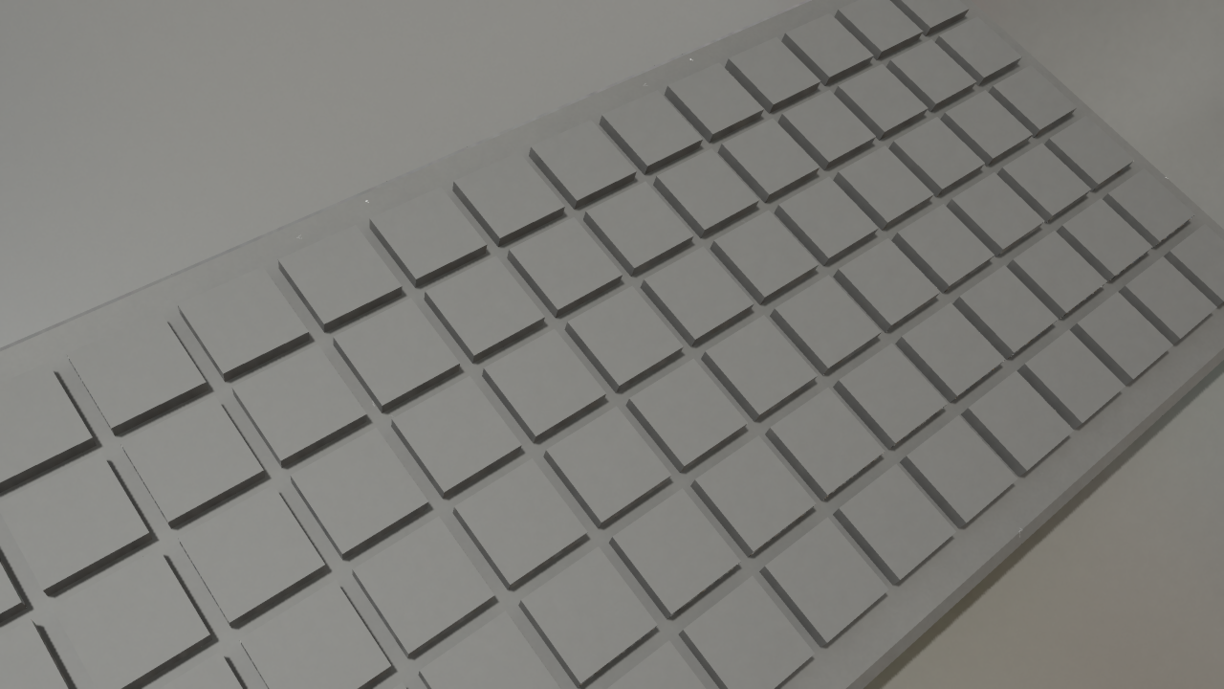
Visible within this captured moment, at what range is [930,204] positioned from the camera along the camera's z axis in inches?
9.21

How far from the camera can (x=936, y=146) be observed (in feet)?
0.786

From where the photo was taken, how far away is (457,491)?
17.6 centimetres

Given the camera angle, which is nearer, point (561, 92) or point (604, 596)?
point (604, 596)

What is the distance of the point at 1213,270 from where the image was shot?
0.238m

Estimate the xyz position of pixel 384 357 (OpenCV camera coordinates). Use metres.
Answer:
(-0.040, 0.002, 0.182)

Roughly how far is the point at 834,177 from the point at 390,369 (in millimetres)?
110

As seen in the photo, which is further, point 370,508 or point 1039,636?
point 1039,636

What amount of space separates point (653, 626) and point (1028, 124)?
16.1cm

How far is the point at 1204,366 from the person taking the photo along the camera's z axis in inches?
8.92

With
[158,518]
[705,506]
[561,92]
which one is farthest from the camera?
[561,92]

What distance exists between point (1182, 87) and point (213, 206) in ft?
0.870

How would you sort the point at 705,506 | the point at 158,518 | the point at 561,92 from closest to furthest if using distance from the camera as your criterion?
1. the point at 158,518
2. the point at 705,506
3. the point at 561,92

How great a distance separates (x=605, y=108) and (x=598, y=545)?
0.101 metres

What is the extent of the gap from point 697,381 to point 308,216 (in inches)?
3.18

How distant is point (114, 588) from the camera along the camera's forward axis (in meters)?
0.153

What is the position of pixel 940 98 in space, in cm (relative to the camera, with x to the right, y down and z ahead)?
(7.9, -5.9, 24.9)

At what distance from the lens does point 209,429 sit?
16.9 cm

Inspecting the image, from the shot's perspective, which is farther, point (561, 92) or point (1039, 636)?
point (561, 92)

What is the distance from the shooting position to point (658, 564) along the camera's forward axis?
0.173m

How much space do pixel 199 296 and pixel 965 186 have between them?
0.547 feet

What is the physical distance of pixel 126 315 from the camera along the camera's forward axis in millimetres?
179

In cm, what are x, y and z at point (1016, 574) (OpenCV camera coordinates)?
(8.1, 4.6, 20.6)
